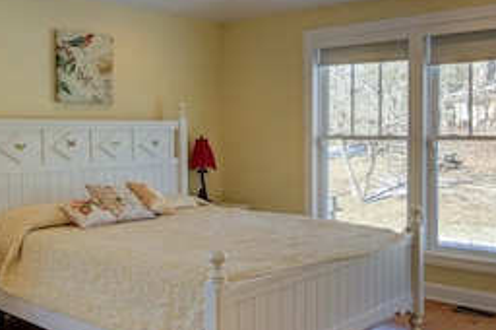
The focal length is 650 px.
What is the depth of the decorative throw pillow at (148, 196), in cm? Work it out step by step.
Opposite edges: (129, 181), (171, 213)
Physical span ≈ 38.2 cm
Span in the image = √((171 - 129)² + (213 - 181)²) = 53 px
Depth = focal length × physical span / span in the image = 650 × 38.2 / 53 = 468.5 cm
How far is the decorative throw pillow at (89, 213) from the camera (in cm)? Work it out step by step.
Opposite edges: (61, 205), (117, 219)
Physical span ≈ 37.1 cm
Span in the image = √((117 - 61)² + (219 - 205)²) = 58 px
Depth = focal length × physical span / span in the image = 650 × 37.1 / 58 = 415.8 cm
